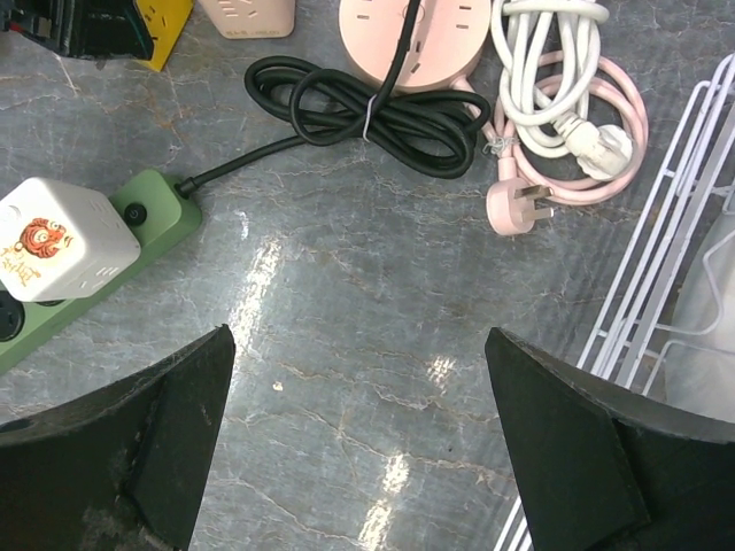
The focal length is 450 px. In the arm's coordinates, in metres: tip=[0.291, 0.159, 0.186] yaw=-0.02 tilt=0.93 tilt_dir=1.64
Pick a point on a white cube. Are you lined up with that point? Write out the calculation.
White cube: pixel (59, 235)
Where the gripper would land if lowered straight down: (388, 319)
Error right in the picture: about -0.180 m
Error up in the picture: about 0.050 m
Picture right, in the arm's axes = (cos(yaw), sin(yaw)) = (cos(-0.02), sin(-0.02)) = (1.000, -0.020)
Picture up, in the arm's axes = (-sin(yaw), cos(yaw)) = (0.020, 1.000)
Move = error right * picture right + error up * picture up = -0.180 * (1.000, -0.020) + 0.050 * (0.020, 1.000) = (-0.179, 0.054) m
Target = tip + move = (0.291, 0.159) + (-0.179, 0.054) = (0.112, 0.213) m
Length of the move = sqrt((-0.179)^2 + 0.054^2) = 0.187 m
Lined up (within 0.02 m)? 0.187 >= 0.02, so no
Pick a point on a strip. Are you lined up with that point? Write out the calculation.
Strip: pixel (168, 216)
Where the gripper would land if lowered straight down: (388, 319)
Error right in the picture: about -0.149 m
Error up in the picture: about 0.072 m
Picture right, in the arm's axes = (cos(yaw), sin(yaw)) = (cos(-0.02), sin(-0.02)) = (1.000, -0.020)
Picture up, in the arm's axes = (-sin(yaw), cos(yaw)) = (0.020, 1.000)
Move = error right * picture right + error up * picture up = -0.149 * (1.000, -0.020) + 0.072 * (0.020, 1.000) = (-0.148, 0.075) m
Target = tip + move = (0.291, 0.159) + (-0.148, 0.075) = (0.143, 0.234) m
Length of the move = sqrt((-0.148)^2 + 0.075^2) = 0.166 m
Lined up (within 0.02 m)? 0.166 >= 0.02, so no
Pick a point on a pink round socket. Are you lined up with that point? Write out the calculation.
Pink round socket: pixel (418, 36)
Where the gripper would land if lowered straight down: (388, 319)
Error right in the picture: about 0.023 m
Error up in the picture: about 0.187 m
Picture right, in the arm's axes = (cos(yaw), sin(yaw)) = (cos(-0.02), sin(-0.02)) = (1.000, -0.020)
Picture up, in the arm's axes = (-sin(yaw), cos(yaw)) = (0.020, 1.000)
Move = error right * picture right + error up * picture up = 0.023 * (1.000, -0.020) + 0.187 * (0.020, 1.000) = (0.027, 0.187) m
Target = tip + move = (0.291, 0.159) + (0.027, 0.187) = (0.318, 0.346) m
Length of the move = sqrt(0.027^2 + 0.187^2) = 0.189 m
Lined up (within 0.02 m)? 0.189 >= 0.02, so no
